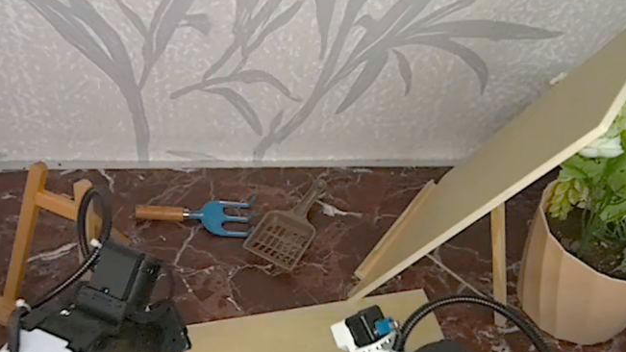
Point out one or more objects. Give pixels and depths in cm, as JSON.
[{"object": "beige ribbed flower pot", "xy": [585, 277], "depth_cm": 86.9}, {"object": "blue garden fork", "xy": [214, 214], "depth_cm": 116.0}, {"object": "green white-flowered plant", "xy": [623, 187], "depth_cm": 84.0}]
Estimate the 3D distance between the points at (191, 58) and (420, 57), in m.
0.360
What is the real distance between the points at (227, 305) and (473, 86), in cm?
54.0
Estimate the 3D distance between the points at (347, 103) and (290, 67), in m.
0.124
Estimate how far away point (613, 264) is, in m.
0.955
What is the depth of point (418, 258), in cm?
81.8
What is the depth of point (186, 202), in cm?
118.3
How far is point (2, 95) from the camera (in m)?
1.156
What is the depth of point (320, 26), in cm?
107.2
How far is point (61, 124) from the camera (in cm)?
120.8
